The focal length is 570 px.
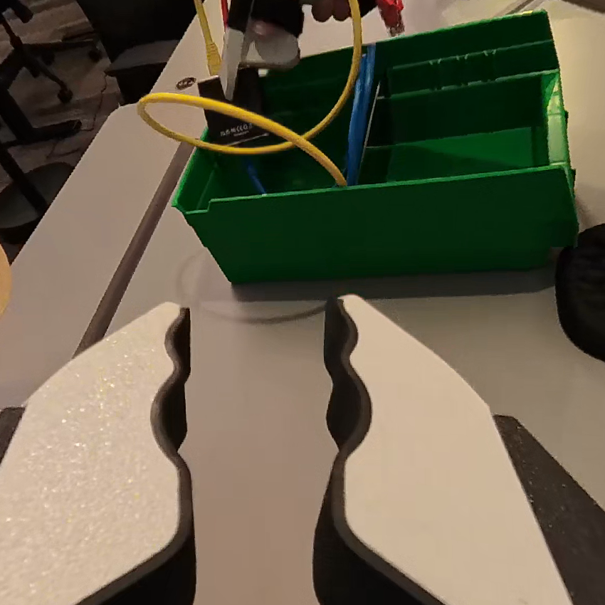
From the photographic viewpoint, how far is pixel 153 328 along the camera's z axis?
11.1 centimetres

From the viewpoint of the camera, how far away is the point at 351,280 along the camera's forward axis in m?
0.497

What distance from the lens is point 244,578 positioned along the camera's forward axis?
0.343m

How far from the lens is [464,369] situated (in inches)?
16.06

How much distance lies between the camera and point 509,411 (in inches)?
14.92

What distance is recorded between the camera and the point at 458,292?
1.504 feet

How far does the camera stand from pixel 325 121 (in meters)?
0.498

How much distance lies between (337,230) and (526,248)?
13.8 cm

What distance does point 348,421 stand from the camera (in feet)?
0.322

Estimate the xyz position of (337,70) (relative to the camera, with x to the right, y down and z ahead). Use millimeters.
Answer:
(31, -216, 563)

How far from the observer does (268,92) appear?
59.2 cm

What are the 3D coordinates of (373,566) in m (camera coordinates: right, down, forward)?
(0.008, 0.032, 0.067)

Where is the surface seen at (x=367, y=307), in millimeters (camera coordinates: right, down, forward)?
(13, 2, 123)
